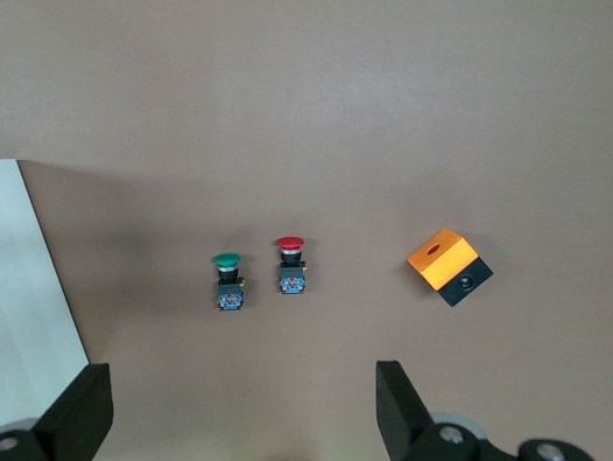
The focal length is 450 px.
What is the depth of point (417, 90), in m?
0.631
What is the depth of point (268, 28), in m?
0.626
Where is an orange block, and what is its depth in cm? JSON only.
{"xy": [448, 253], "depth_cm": 58.9}
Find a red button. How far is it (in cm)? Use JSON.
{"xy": [289, 244], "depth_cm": 64.0}
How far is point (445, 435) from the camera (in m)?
0.103
